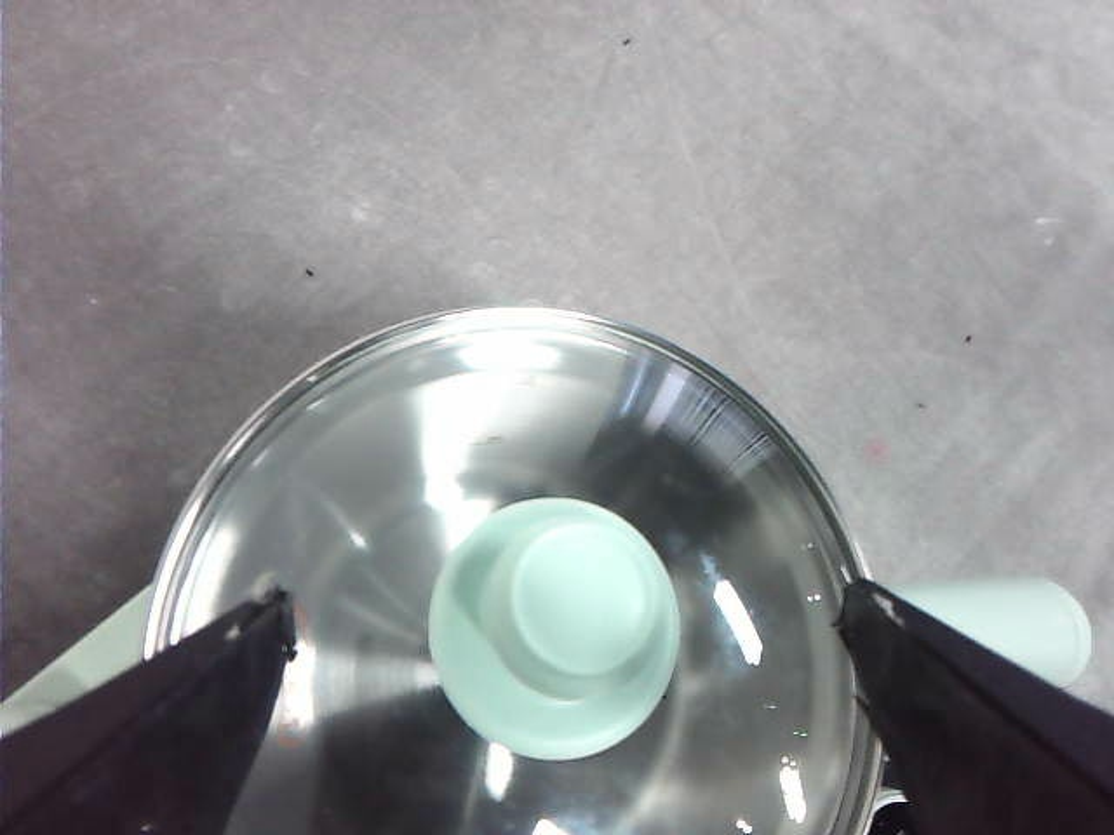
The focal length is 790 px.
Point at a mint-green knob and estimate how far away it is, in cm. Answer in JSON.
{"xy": [557, 620], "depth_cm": 13.3}
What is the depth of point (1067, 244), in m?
0.446
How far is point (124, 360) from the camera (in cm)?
32.3
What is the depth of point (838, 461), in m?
0.367
